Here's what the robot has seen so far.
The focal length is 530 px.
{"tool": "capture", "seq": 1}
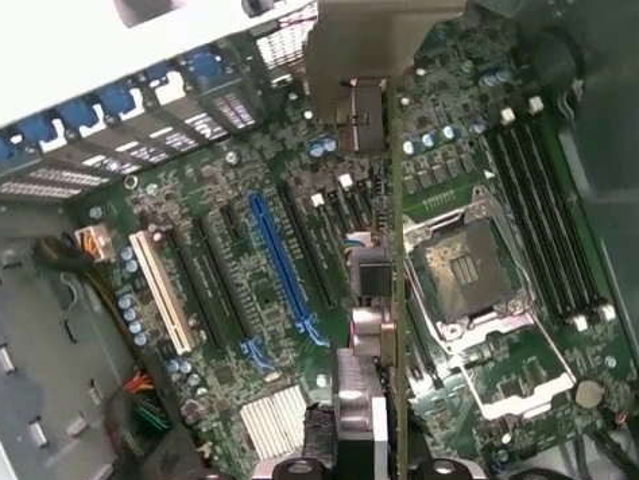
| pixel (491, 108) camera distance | 36 cm. |
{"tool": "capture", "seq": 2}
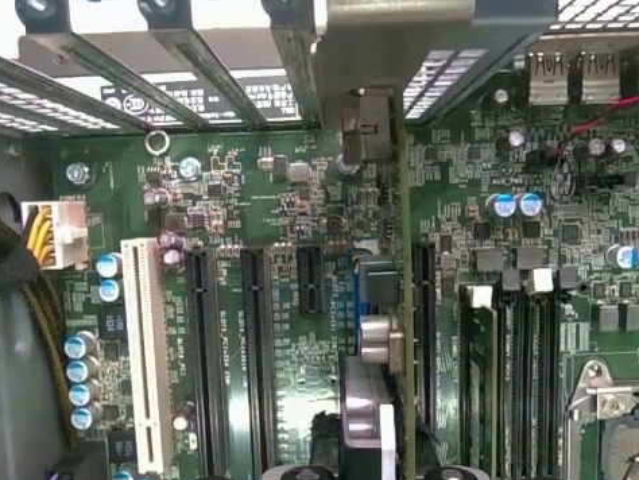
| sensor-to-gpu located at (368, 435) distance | 11 cm. |
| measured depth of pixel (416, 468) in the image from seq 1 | 11 cm. |
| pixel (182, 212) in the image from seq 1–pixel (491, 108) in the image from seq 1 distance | 22 cm. |
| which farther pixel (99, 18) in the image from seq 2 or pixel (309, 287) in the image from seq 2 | Pixel (309, 287) in the image from seq 2. |
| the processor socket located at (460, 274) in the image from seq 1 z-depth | 36 cm. |
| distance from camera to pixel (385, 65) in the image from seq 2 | 11 cm. |
